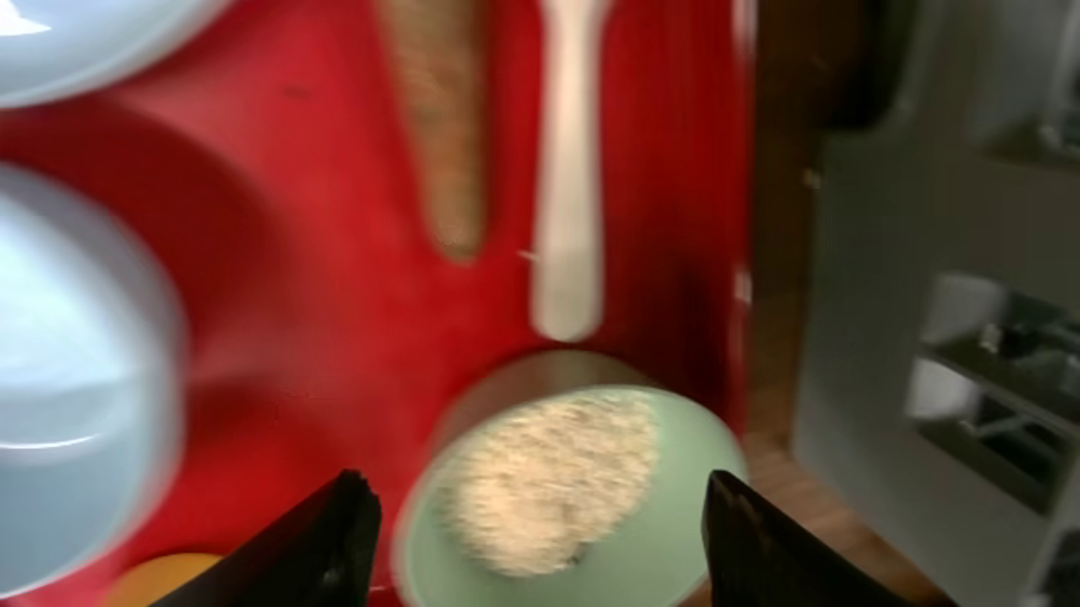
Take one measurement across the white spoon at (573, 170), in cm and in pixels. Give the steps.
Physical span: about 1.9 cm
Opposite edges: (539, 169), (598, 171)
Span in the image = sqrt((598 - 539)^2 + (171 - 169)^2) = 59 px
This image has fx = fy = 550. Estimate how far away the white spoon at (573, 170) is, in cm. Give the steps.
Depth = focal length * physical span / span in the image = 550 * 1.9 / 59 = 17.7 cm
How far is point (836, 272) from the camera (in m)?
0.21
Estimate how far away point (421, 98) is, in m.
0.14
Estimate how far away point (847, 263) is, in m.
0.20
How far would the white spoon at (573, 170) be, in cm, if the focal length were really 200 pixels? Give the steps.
Depth = focal length * physical span / span in the image = 200 * 1.9 / 59 = 6.4 cm
